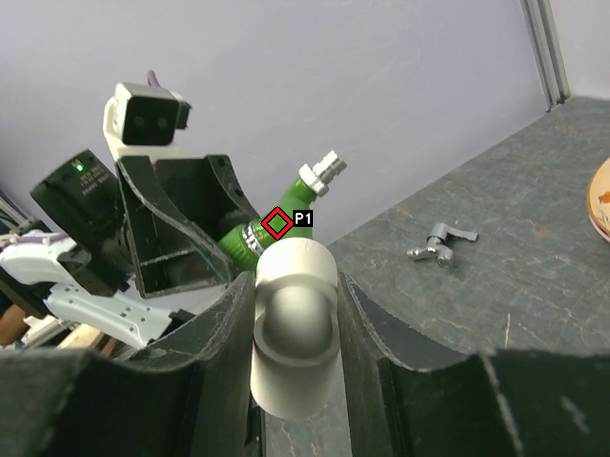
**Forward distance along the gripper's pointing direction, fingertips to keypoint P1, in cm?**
6.9

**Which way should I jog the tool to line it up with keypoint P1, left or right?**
left

